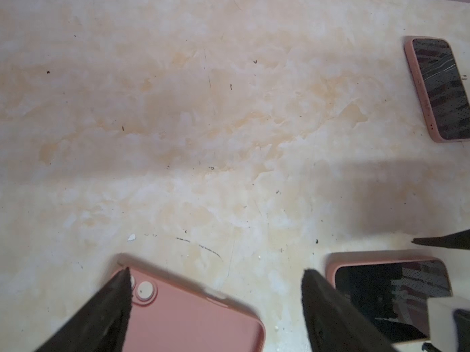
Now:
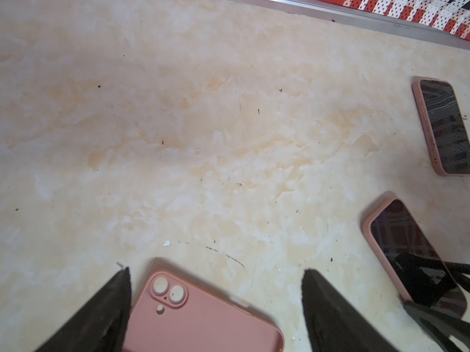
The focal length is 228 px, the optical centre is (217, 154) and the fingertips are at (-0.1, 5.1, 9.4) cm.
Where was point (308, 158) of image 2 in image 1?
[288, 134]
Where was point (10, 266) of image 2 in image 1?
out of view
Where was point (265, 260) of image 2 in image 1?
[243, 247]
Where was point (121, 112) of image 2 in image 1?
[75, 98]
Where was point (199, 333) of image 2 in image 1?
[171, 330]
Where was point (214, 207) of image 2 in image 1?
[184, 194]
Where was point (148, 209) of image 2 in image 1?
[109, 202]
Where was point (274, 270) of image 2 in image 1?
[253, 257]
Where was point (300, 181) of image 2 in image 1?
[280, 160]
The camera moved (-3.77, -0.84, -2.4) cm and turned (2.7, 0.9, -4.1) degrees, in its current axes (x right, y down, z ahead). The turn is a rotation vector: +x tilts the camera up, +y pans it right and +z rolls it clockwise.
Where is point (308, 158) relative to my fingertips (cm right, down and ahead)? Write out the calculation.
Same point in image 1: (288, 134)
Lens distortion: small
With the camera's turn undone = (288, 134) rotated by (-2.7, -0.9, 4.1) degrees = (285, 150)
Disparity in x = 285 - 308 = -23 px
Pixels from centre = 285 - 217 = 68 px
Depth = (focal length * move right - pixels from centre * move ahead) / disparity = (228 * (-3.77) - 68 * (-2.4)) / (-23) = (-859.56 - (-163.2)) / (-23) = -696.36 / (-23) = 30.3 cm
Right of the camera = (x - centre x) * depth / focal length = (308 - 217) * 30.3 / 228 = 12.1 cm
Down from the camera = (y - centre y) * depth / focal length = (158 - 154) * 30.3 / 228 = 0.5 cm
From the fingertips = (right, down, depth) - fingertips = (12.1, 0.5, 30.3) - (-0.1, 5.1, 9.4) = (12.2, -4.6, 20.9) cm
Would the fingertips close on that exact spot? no
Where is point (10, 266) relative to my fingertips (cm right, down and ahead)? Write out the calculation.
Same point in image 1: out of view, so can't triangulate
Depth by eye ~ 20.1 cm
Right of the camera ~ -18.4 cm
Down from the camera ~ 9.3 cm
From the fingertips = (right, down, depth) - fingertips = (-18.4, 9.3, 20.1) - (-0.1, 5.1, 9.4) = (-18.3, 4.2, 10.7) cm
Would the fingertips close on that exact spot? no
